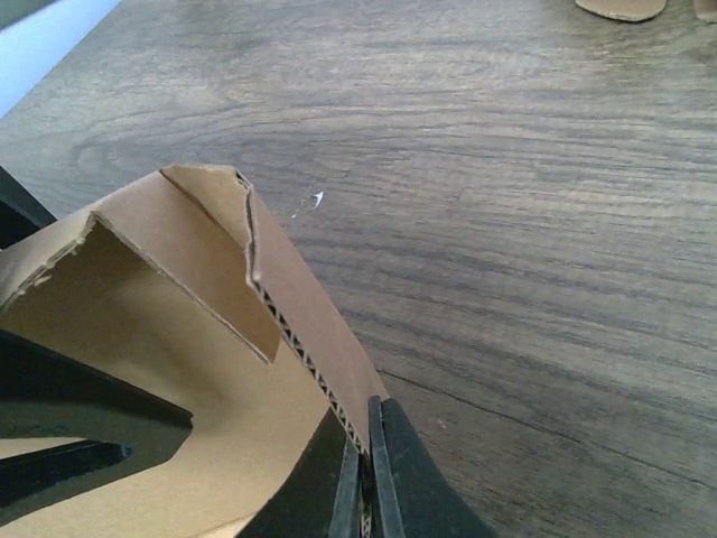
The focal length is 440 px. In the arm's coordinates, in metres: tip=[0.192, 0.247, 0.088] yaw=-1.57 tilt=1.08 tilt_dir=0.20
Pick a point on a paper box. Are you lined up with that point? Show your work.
Paper box: pixel (197, 257)
Where the gripper would land if it went straight down: (363, 426)
Gap right in the image: about -0.014 m
Gap up in the image: about 0.019 m
Image right, in the arm's axes = (cos(yaw), sin(yaw)) = (cos(-1.57), sin(-1.57)) = (0.001, -1.000)
Image up, in the arm's axes = (-sin(yaw), cos(yaw)) = (1.000, 0.001)
Move = gap right * image right + gap up * image up = -0.014 * (0.001, -1.000) + 0.019 * (1.000, 0.001) = (0.019, 0.014) m
Target = tip + move = (0.192, 0.247) + (0.019, 0.014) = (0.211, 0.261) m
Length of the move = sqrt(0.019^2 + 0.014^2) = 0.024 m
Lined up (within 0.02 m)? 0.024 >= 0.02, so no
